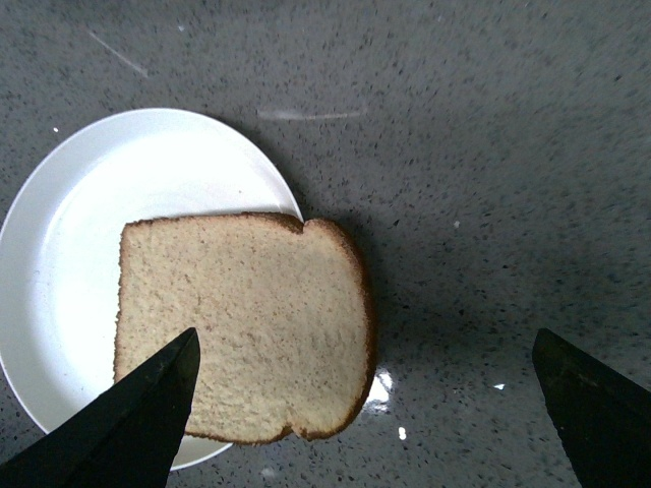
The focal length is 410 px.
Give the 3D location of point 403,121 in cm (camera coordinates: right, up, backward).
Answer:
(3.9, 6.5, -20.5)

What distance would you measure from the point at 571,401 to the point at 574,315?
11.2cm

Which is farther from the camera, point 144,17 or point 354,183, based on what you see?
point 144,17

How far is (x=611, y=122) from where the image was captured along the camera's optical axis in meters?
0.186

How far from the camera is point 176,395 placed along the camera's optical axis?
0.283 feet

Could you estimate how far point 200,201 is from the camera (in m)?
0.221

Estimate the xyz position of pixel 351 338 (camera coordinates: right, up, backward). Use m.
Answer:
(0.010, -0.036, -0.164)

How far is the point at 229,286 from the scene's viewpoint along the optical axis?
0.189 m

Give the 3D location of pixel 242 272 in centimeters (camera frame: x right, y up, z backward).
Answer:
(-3.8, -1.1, -18.7)

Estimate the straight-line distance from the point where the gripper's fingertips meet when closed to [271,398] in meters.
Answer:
0.087

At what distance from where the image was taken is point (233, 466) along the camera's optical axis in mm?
207

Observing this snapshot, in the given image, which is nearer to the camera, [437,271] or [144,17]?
[437,271]

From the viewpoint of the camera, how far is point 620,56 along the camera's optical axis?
0.615 feet

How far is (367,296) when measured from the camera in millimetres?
166

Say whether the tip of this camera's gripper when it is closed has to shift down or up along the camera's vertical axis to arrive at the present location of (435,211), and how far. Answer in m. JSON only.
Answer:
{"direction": "up", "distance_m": 0.041}

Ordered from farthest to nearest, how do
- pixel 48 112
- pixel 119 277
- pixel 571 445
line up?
pixel 48 112 > pixel 119 277 > pixel 571 445

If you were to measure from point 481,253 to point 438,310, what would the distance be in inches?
1.33

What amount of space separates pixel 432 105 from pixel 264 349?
0.470ft

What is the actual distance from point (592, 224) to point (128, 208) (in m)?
0.239

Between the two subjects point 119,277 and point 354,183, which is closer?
point 354,183

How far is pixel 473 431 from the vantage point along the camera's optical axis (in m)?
0.186

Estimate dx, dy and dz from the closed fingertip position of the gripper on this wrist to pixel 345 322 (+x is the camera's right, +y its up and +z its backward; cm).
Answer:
(0.0, -0.8, -6.6)

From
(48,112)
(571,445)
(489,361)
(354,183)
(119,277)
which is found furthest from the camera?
(48,112)

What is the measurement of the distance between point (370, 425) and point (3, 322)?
20.7 cm

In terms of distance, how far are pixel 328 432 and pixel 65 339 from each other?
0.169 m

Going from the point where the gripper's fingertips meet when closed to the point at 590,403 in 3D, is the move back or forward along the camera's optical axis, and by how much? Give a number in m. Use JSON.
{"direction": "back", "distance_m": 0.019}

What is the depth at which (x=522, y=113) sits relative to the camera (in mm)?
194
